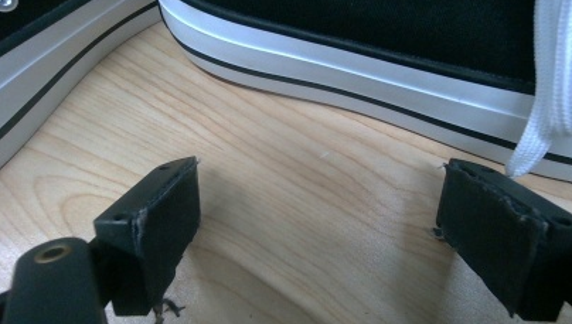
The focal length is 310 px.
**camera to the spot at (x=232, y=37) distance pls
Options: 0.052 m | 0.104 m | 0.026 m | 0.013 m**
0.104 m

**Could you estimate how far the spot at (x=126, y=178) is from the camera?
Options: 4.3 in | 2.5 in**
4.3 in

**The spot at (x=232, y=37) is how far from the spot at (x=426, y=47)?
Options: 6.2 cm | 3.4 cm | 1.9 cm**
6.2 cm

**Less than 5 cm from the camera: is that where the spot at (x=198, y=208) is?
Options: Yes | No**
No

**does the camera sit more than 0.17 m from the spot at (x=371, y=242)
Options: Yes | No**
No

